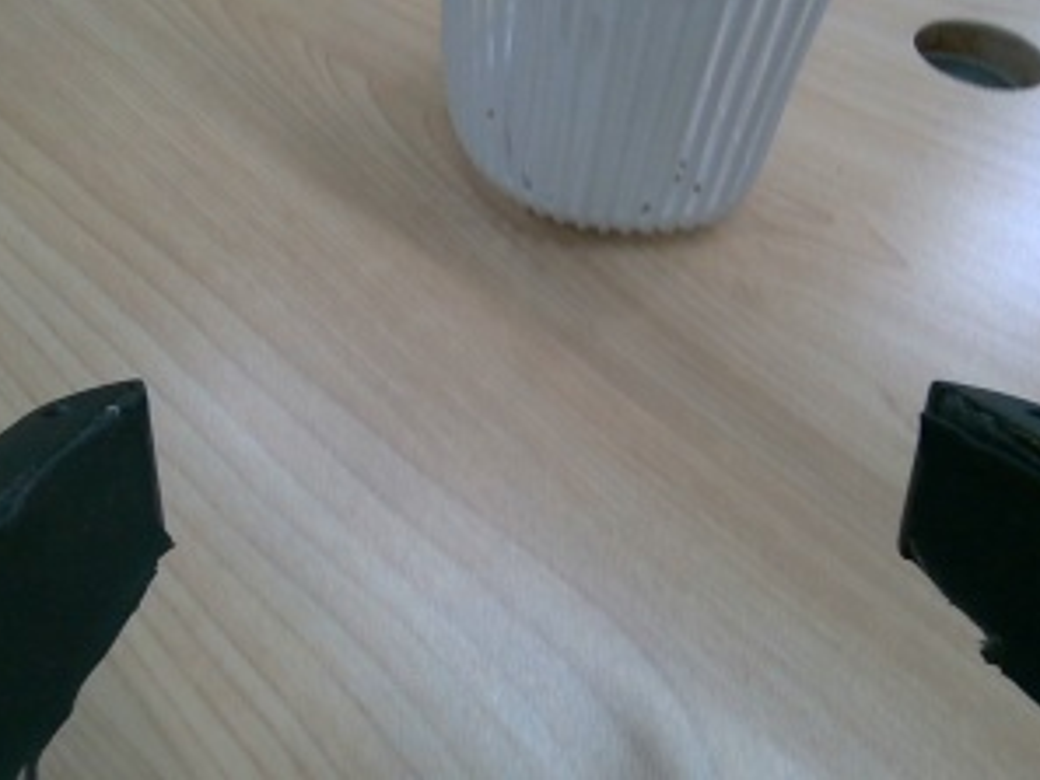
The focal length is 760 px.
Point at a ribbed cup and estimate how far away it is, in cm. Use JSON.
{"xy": [635, 89], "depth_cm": 18.7}
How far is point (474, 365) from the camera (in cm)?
20.4
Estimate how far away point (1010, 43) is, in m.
0.306
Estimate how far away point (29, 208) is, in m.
0.239
